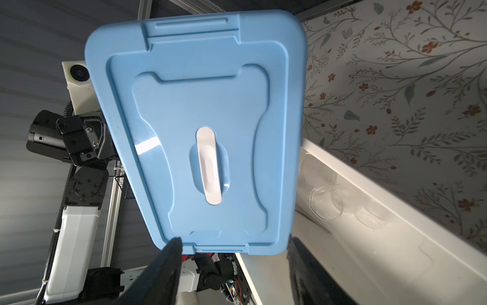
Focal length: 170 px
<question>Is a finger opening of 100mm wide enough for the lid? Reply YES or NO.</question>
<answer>NO.</answer>
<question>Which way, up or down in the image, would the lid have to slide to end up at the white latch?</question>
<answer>Down.</answer>
